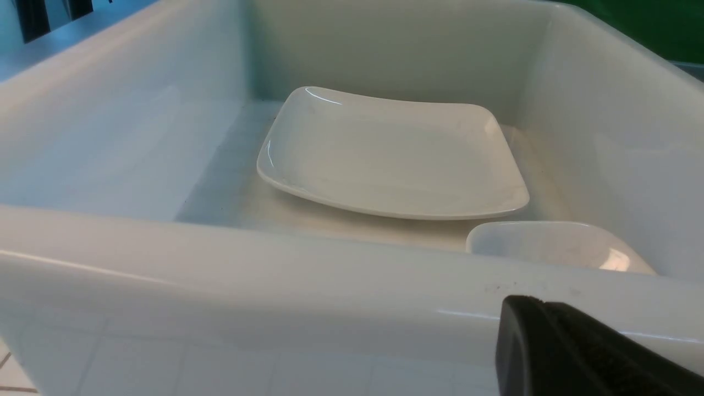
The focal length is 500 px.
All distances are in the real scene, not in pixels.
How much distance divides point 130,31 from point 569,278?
29.4 cm

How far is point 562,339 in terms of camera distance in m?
0.09

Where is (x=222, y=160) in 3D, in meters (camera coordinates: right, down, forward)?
(-0.116, -0.039, 0.442)

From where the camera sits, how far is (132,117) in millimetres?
312

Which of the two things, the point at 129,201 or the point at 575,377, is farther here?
the point at 129,201

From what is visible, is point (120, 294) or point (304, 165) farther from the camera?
point (304, 165)

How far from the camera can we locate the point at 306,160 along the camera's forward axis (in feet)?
1.47

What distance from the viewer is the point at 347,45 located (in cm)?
53.8

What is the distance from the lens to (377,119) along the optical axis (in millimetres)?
530

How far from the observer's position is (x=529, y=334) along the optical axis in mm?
94

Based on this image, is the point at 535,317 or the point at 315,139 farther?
the point at 315,139

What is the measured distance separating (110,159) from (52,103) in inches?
2.27

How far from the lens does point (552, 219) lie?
418 millimetres

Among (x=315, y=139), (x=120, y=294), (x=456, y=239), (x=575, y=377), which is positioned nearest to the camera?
(x=575, y=377)

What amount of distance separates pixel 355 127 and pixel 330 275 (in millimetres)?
402

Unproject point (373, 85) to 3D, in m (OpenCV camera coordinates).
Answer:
(0.023, -0.135, 0.562)

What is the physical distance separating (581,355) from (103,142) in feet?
0.90

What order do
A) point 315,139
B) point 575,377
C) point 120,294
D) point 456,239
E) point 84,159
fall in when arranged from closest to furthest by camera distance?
point 575,377, point 120,294, point 84,159, point 456,239, point 315,139

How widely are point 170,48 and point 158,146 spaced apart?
72mm

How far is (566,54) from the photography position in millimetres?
475

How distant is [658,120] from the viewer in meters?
0.33

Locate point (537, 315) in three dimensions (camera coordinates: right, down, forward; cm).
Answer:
(3.7, 2.3, 10.1)

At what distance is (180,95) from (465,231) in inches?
9.58
